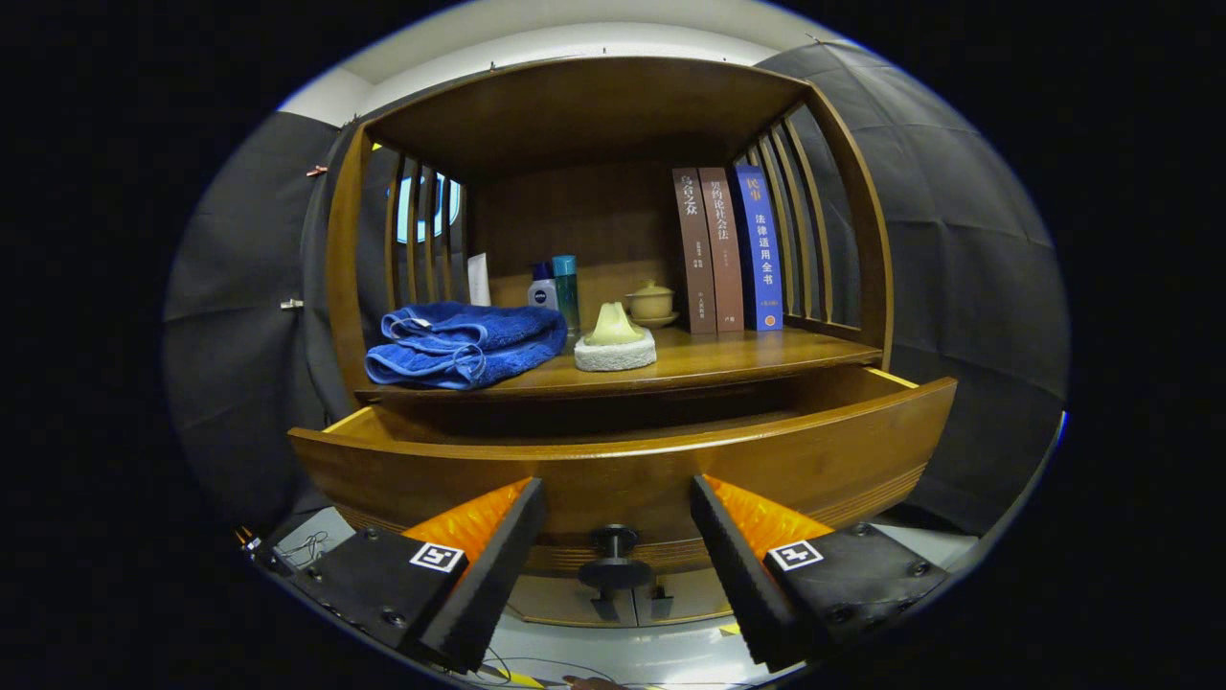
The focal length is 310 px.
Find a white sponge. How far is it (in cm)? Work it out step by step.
Pixel: (598, 357)
Edge pixels: (574, 357), (654, 346)
Size in the image = √((654 - 574)² + (357 - 346)²) = 81 px
Real size ≈ 6.7 cm
Depth = focal length · real size / size in the image = 310 · 6.7 / 81 = 25.6 cm
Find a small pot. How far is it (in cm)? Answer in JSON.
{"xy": [648, 298], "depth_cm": 45.0}
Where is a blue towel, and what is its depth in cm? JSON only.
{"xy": [495, 341], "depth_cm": 25.5}
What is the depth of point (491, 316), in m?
0.29
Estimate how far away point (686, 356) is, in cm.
28.5
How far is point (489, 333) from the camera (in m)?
0.25
